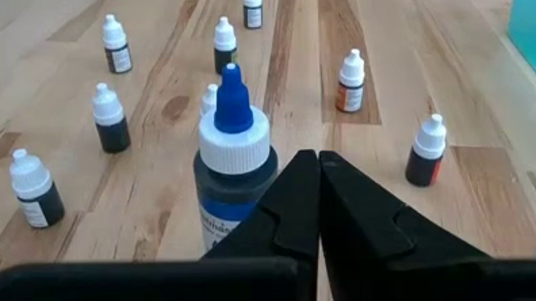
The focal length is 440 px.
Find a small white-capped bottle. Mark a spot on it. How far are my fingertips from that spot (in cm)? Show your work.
Where the fingertips would meet: at (322, 168), depth ≈ 10.9 cm
Small white-capped bottle: at (351, 76), depth ≈ 31.6 cm
Ahead = object depth - fingertip depth = 31.6 - 10.9 = 20.7 cm
Right of the fingertips ≈ 4.1 cm
Down from the fingertips ≈ -3.0 cm
Distance = sqrt(ahead^2 + right^2 + down^2) = sqrt(20.7^2 + 4.1^2 + (-3.0)^2) = 21.3 cm
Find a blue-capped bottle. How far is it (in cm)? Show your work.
Location: (237, 157)
Edges: (194, 160), (274, 149)
Size in the image = sqrt((274 - 194)^2 + (160 - 149)^2) = 81 px
Physical size ≈ 3.2 cm
Depth = focal length * physical size / size in the image = 440 * 3.2 / 81 = 17.4 cm
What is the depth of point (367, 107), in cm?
33.9
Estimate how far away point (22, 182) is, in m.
0.227
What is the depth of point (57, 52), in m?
0.398
